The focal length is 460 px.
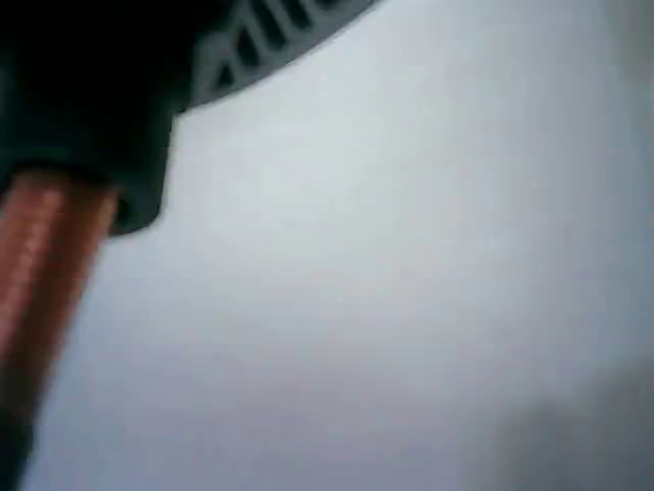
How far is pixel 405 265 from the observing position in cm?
31.6

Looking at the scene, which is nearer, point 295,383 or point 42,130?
point 42,130

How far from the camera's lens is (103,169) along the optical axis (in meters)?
0.077

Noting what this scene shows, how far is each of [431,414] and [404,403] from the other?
0.018 m

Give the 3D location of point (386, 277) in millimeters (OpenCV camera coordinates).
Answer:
(45, 27, 317)

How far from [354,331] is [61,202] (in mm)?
255

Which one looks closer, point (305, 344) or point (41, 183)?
point (41, 183)

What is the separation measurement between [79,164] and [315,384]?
0.851 ft

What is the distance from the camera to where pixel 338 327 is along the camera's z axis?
315mm

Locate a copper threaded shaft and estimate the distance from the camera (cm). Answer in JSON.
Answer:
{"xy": [46, 297], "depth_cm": 7.7}

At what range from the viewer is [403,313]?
12.23 inches

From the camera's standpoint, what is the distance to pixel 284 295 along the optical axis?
1.061ft

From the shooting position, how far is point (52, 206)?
7.7cm

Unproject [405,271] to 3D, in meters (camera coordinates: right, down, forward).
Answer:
(0.057, 0.023, 0.316)

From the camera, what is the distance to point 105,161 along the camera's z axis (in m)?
0.077

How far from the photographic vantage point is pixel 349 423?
302mm

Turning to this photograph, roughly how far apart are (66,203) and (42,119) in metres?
0.014
